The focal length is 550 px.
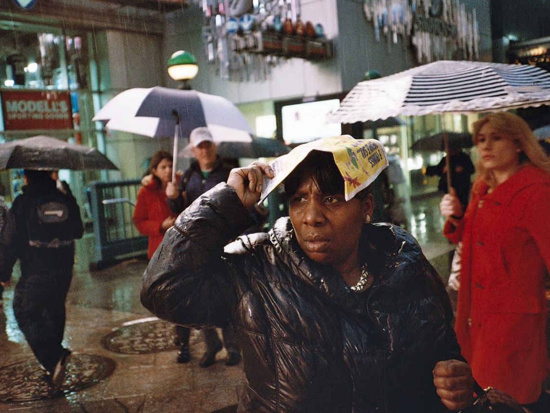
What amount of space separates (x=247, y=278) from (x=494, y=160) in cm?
203

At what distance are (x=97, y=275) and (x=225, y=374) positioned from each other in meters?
5.24

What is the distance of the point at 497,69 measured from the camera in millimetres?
3267

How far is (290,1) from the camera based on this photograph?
10.8m

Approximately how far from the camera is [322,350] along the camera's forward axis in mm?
1573

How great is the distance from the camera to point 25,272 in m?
4.68

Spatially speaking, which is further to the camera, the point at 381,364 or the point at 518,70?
the point at 518,70

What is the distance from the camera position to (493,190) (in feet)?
10.4

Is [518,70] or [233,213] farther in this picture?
[518,70]

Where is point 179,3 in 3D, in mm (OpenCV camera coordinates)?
(-1898, -4036, 10894)

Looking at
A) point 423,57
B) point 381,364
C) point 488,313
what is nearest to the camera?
point 381,364

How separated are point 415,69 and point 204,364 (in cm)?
310

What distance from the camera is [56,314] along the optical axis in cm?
481

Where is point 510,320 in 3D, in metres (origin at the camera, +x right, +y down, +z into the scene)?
(1.26, 0.61, 2.95)

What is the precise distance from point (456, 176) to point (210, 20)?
6.72 metres

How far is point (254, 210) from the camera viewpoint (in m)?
4.08

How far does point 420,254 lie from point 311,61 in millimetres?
10080

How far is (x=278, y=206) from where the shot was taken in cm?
870

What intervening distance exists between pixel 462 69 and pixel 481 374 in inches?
70.3

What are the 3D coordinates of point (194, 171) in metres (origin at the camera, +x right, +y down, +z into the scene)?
(-0.69, -0.30, 4.72)

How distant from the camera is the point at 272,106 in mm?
12039

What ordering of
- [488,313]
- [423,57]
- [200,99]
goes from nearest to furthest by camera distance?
[488,313], [200,99], [423,57]
